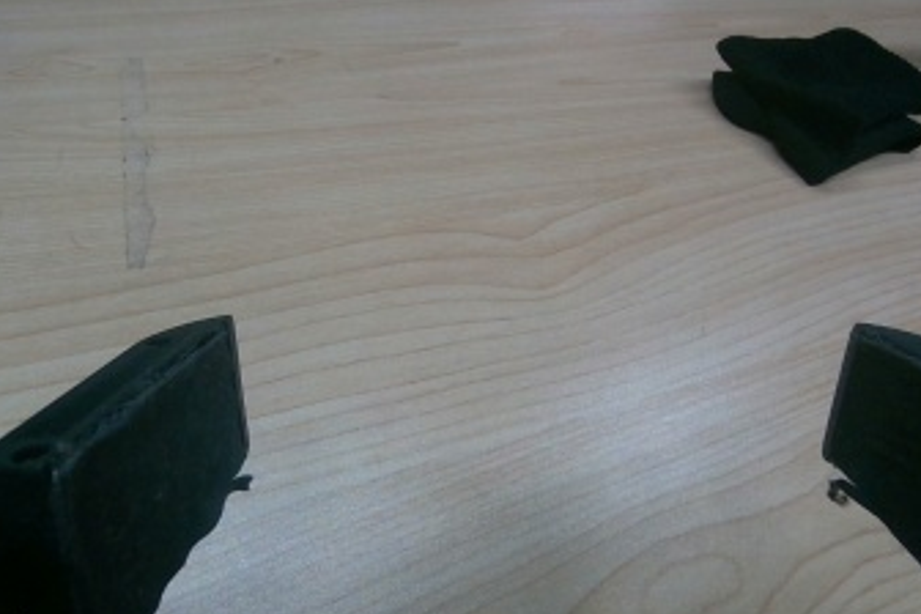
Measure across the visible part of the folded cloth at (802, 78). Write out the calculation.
Real span ≈ 8.7 cm
Edge pixels: (751, 37), (897, 153)
Apparent span = √((897 − 751)² + (153 − 37)²) = 186 px
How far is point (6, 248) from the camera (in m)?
0.181
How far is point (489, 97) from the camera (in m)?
0.277
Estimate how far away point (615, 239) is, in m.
0.210
